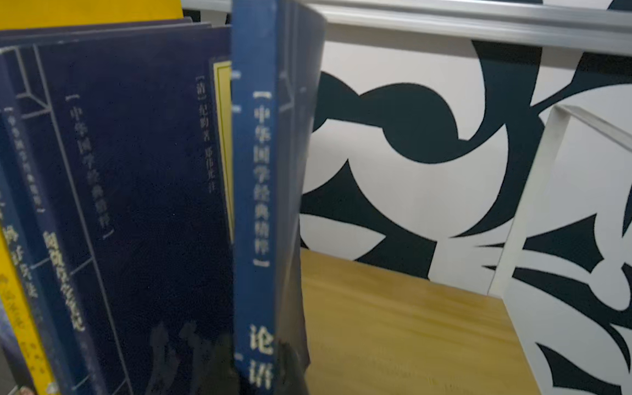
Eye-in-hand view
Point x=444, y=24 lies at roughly 33.1 centimeters from the camera.
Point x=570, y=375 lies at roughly 50.3 centimeters from the camera.
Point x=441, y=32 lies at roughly 33.3 centimeters from the camera.
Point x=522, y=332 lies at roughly 49.0 centimeters from the camera.
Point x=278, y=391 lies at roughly 7.7 centimeters from the camera.
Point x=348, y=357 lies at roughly 25.5 centimeters from the camera.
